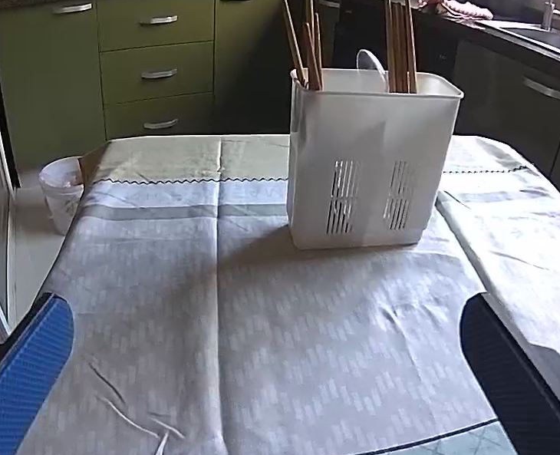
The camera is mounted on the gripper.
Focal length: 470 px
The scene depth at the spot at (133, 130) is 1.85 metres.
From the look of it, the spot at (87, 40) is 1.55 metres from the camera.
The scene depth at the spot at (357, 232) is 0.44 metres.
Ranking the spot at (27, 39) and the spot at (257, 181) by depth, the farther comes out as the spot at (27, 39).
